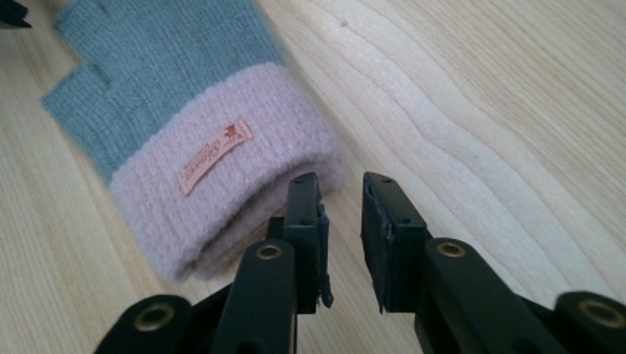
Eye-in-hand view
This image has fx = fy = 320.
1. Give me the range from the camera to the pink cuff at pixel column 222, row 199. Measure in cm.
12.0
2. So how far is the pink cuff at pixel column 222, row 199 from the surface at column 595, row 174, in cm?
15.4
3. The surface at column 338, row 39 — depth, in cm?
16.0
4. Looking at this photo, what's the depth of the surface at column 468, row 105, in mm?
146
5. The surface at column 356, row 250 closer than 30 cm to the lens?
Yes
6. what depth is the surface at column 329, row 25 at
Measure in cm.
16.2
